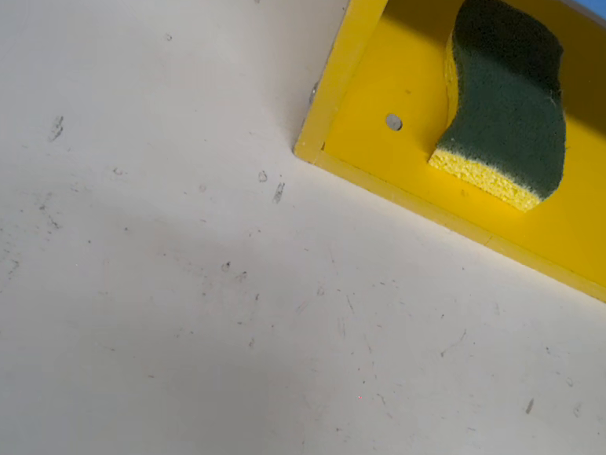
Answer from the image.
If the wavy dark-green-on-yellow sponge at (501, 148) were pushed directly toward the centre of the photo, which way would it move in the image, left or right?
Left.
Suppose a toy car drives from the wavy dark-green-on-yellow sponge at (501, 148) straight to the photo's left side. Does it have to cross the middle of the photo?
Yes.
